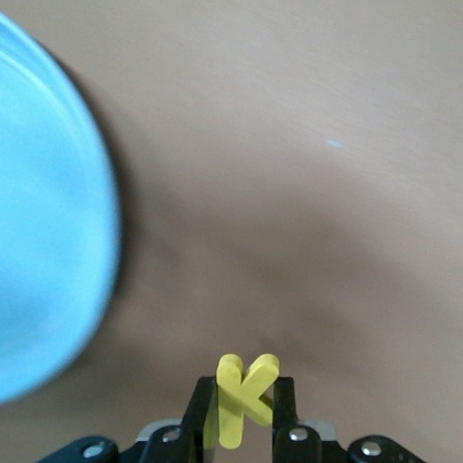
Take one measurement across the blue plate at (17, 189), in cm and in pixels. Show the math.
True size ≈ 16.7 cm
Opposite edges: (17, 28), (17, 396)
Apparent size = 396 − 28 = 368 px
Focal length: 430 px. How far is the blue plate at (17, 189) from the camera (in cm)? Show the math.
Depth = focal length × true size ÷ apparent size = 430 × 16.7 ÷ 368 = 19.5 cm
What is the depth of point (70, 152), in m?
0.195
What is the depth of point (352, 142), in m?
0.196
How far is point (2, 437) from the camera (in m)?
0.240
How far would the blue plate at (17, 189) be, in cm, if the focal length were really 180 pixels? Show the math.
Depth = focal length × true size ÷ apparent size = 180 × 16.7 ÷ 368 = 8.2 cm
